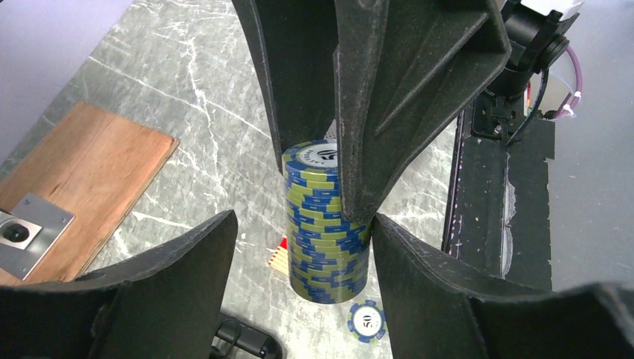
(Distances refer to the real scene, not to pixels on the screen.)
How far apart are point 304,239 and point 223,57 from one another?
0.557m

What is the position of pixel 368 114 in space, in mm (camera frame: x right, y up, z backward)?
(16, 21, -100)

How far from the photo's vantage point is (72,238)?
447 mm

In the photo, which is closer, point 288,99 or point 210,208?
point 288,99

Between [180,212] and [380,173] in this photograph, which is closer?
[380,173]

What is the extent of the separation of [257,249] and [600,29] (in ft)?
2.202

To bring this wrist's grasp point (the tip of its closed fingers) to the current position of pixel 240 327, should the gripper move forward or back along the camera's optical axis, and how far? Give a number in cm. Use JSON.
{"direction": "forward", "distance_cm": 21.8}

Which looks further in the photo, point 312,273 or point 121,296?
point 312,273

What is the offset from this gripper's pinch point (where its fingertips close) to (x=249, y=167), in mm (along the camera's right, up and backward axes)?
(-95, 38, -337)

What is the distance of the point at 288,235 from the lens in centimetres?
14.4

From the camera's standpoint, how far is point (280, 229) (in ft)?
1.437

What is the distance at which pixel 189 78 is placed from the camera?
58.3 cm

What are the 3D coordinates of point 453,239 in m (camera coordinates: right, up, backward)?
(0.175, -0.074, -0.411)

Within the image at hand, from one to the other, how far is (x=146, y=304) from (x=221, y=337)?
13.10 inches

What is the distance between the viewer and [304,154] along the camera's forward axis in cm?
13.5

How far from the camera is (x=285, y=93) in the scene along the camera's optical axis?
0.441 ft

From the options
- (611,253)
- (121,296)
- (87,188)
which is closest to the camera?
(121,296)

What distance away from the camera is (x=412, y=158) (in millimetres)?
121

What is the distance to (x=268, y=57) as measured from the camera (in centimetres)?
12.4

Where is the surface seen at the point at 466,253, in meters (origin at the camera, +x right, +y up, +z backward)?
(0.187, -0.089, -0.401)

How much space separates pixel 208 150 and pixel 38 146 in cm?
29.2

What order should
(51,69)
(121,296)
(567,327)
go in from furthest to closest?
(51,69)
(121,296)
(567,327)

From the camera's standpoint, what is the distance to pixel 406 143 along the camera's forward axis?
0.387 feet

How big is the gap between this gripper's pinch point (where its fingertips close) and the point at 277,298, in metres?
0.283

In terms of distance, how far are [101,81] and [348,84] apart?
2.223 ft

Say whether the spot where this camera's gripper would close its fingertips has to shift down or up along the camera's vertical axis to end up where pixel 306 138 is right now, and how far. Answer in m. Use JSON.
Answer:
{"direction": "up", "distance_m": 0.037}

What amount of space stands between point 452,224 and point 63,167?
0.588 m
